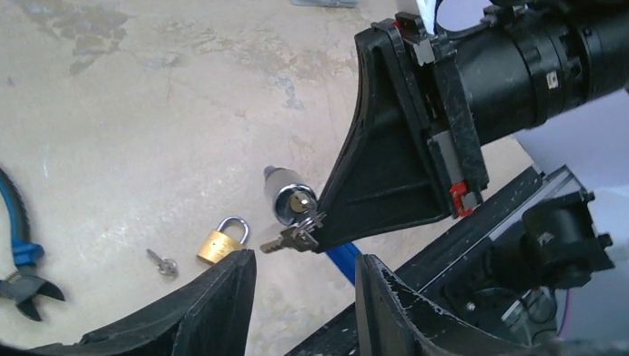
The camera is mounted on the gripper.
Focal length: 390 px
(1) Depth reading at the surface at (378,165)?
Solution: approximately 20.8 cm
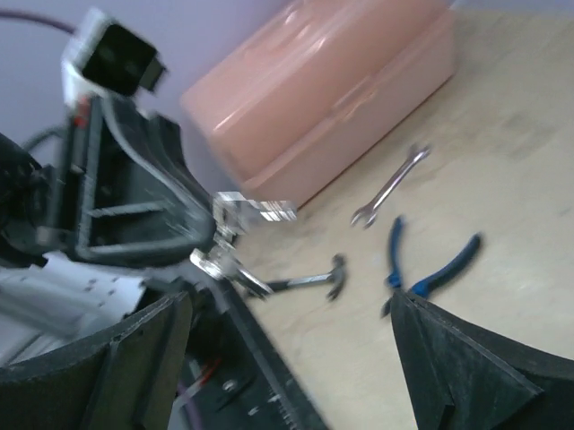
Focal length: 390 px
(2) Depth reading at the surface at (417,367)?
Solution: approximately 11.5 cm
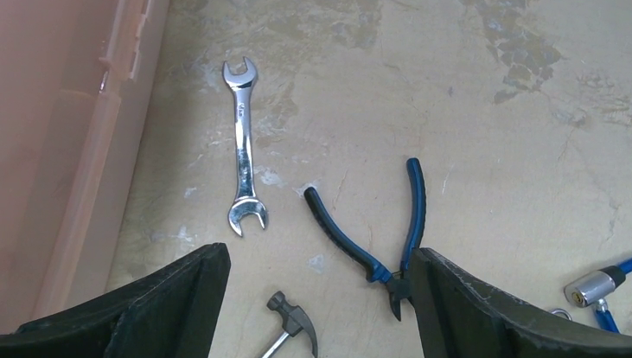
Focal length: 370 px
(3) Depth reading at the surface at (611,59)?
Solution: approximately 44.0 cm
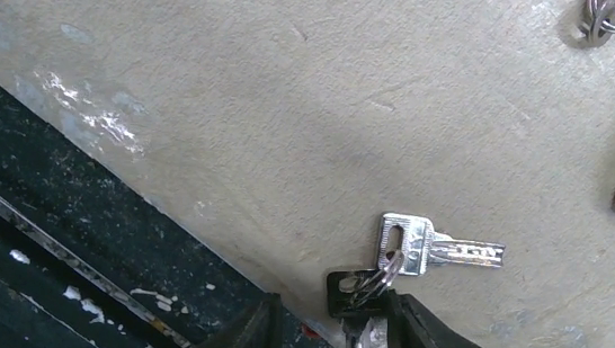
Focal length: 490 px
(4) Depth reading at the surface at (241,128)?
Solution: approximately 13.9 cm
